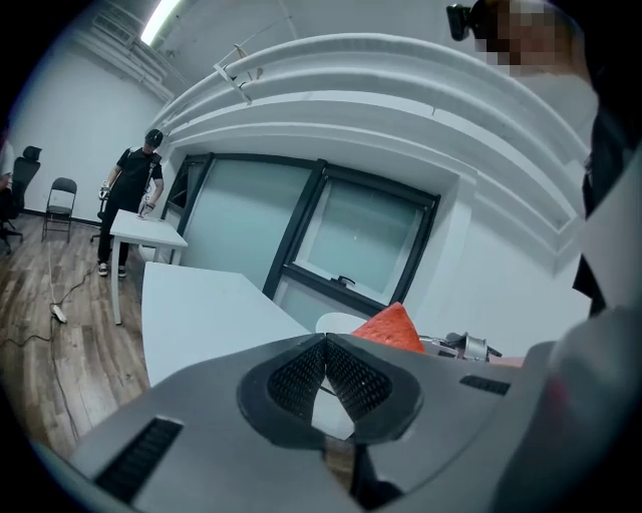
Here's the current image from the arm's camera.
The distance from the camera to the table @ (201, 312) is 17.4 inches.
Of the watermelon @ (392, 327) and the spot at (411, 284), the shallower in depth is the watermelon @ (392, 327).
The depth of the spot at (349, 222) is 41.6 inches.
